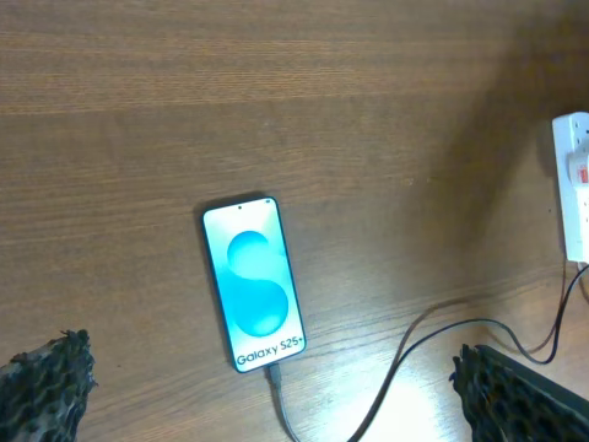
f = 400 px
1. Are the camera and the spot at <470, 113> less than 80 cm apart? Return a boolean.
True
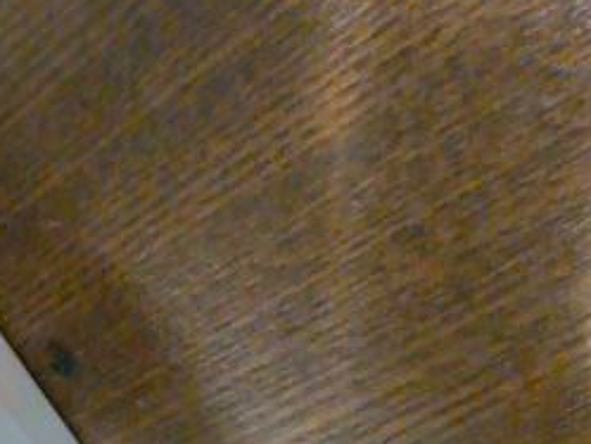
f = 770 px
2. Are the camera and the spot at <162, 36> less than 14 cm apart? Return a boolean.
True
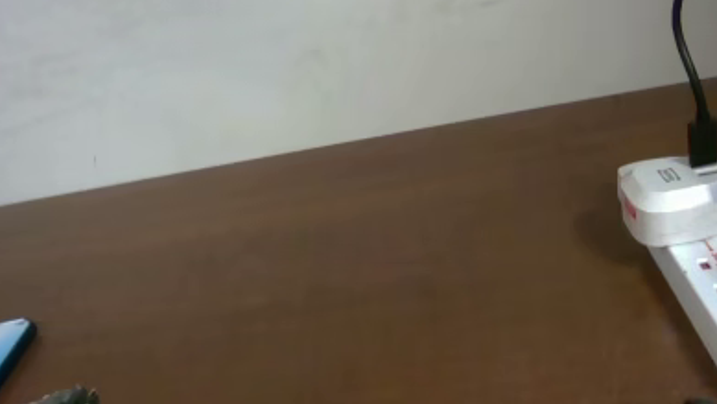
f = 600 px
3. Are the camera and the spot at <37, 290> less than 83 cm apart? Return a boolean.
True
